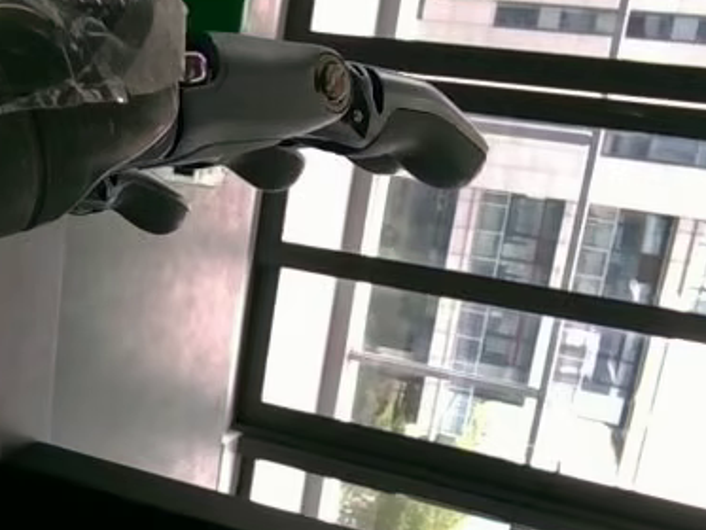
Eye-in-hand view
range to the surface at 627,123:
2.61 meters.
Distance (the surface at 576,129, the surface at 627,123):
0.15 meters.
distance from camera to the surface at 576,129:
2.66 meters.
